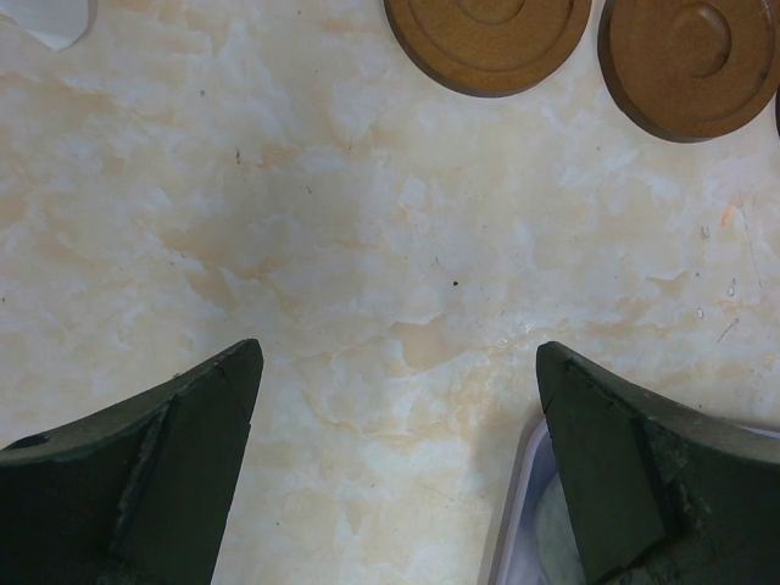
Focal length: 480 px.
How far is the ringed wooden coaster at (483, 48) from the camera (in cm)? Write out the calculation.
Physical size ≈ 9.0 cm
Edge pixels: (404, 48), (574, 48)
Apparent size = 574 - 404 = 170 px
Depth = focal length * physical size / apparent size = 480 * 9.0 / 170 = 25.4 cm
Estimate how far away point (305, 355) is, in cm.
24.6
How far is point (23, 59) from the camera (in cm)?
21.7
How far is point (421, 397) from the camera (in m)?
0.257
